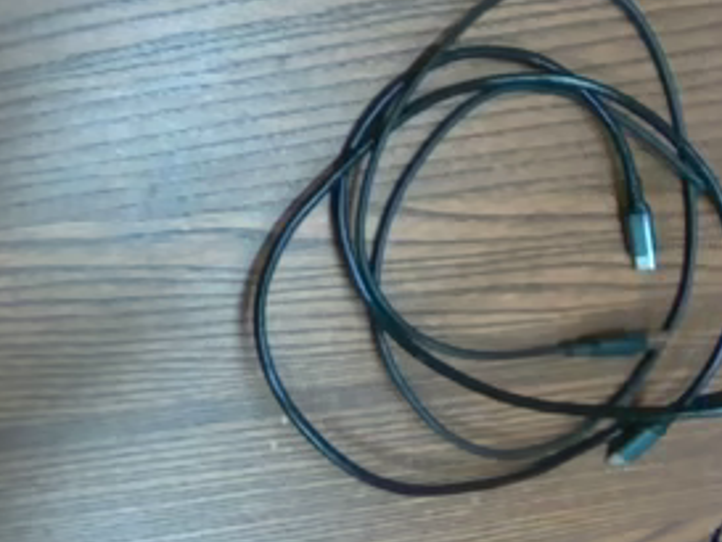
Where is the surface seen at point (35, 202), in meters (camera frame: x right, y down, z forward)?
(-0.118, -0.025, 0.302)

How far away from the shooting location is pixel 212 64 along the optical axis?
12.64 inches

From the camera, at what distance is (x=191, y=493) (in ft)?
1.100

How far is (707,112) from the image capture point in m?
0.408

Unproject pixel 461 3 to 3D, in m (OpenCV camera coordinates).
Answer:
(0.040, -0.109, 0.357)

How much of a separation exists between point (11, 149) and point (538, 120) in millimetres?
215

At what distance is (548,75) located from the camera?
0.367 meters

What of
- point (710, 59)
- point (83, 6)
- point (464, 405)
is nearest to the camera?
point (83, 6)

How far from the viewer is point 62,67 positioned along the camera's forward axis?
301mm

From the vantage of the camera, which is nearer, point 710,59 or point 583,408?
point 583,408

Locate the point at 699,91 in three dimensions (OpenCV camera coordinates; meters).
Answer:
(0.153, -0.082, 0.405)

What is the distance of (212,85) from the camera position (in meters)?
0.322

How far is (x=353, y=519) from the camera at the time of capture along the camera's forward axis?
36.3 cm

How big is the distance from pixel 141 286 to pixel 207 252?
2.8 centimetres

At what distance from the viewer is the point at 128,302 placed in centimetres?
31.8

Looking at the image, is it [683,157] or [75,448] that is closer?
[75,448]

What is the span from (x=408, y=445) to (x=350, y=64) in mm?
160

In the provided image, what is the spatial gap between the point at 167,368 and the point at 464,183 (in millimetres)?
144

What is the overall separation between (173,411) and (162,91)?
122 millimetres

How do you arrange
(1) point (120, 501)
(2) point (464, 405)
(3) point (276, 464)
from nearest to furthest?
1. (1) point (120, 501)
2. (3) point (276, 464)
3. (2) point (464, 405)

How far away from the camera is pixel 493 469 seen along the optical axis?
1.265 feet

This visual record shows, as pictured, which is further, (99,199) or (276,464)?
(276,464)

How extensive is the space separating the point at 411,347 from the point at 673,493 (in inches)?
6.53
